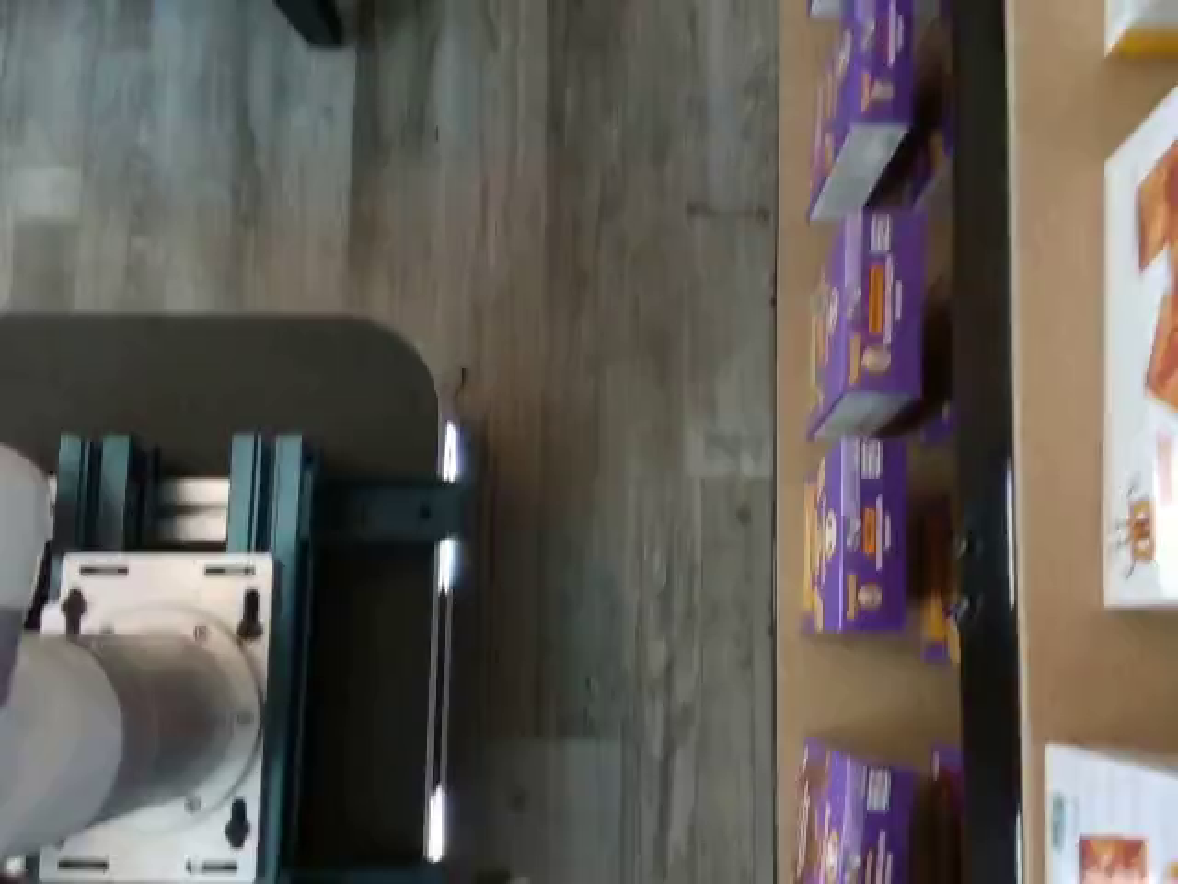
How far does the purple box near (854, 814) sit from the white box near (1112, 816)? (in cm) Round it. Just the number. 50
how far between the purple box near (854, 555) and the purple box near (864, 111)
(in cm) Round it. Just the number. 34
